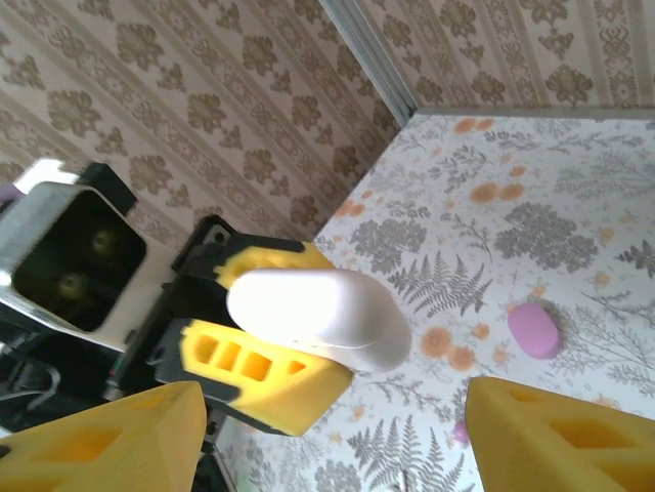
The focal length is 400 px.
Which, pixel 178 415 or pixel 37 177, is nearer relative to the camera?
pixel 178 415

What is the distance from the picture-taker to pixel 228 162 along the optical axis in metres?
0.732

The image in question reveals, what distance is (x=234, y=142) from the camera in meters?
0.728

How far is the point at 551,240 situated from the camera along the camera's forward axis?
48.1 centimetres

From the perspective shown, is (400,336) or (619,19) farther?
(619,19)

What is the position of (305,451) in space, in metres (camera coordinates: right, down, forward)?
(-0.032, 0.267, 0.516)

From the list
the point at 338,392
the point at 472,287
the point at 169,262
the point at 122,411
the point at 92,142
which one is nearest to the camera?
the point at 122,411

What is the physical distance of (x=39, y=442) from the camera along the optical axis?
0.065 meters

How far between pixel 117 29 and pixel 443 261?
23.17 inches

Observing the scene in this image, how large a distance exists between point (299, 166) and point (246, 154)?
4.51 inches

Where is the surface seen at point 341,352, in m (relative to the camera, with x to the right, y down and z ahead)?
(0.003, 0.031, 0.117)

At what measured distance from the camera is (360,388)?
0.521 m

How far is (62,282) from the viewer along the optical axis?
0.130 m

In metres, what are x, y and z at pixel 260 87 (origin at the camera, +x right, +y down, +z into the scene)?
(-0.127, -0.287, 0.725)

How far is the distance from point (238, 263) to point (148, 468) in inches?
4.07

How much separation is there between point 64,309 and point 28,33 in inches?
23.77

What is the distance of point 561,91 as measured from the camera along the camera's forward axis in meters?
0.603

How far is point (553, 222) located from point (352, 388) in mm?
332

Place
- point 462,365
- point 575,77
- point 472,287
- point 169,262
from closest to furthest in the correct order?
point 169,262, point 462,365, point 472,287, point 575,77

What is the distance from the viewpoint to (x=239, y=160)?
743 millimetres

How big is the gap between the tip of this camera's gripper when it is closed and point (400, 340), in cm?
3.5

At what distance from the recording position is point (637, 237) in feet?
1.389

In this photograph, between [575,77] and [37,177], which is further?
[575,77]

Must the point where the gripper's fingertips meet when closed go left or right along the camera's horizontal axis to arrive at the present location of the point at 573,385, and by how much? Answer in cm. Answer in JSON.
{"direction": "right", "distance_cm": 23.2}

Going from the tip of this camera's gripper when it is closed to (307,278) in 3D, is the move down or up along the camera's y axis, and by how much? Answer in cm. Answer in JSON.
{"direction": "up", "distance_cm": 2.6}

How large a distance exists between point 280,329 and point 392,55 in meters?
0.803

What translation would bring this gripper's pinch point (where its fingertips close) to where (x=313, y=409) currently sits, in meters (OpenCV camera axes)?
(-0.007, 0.021, 0.046)
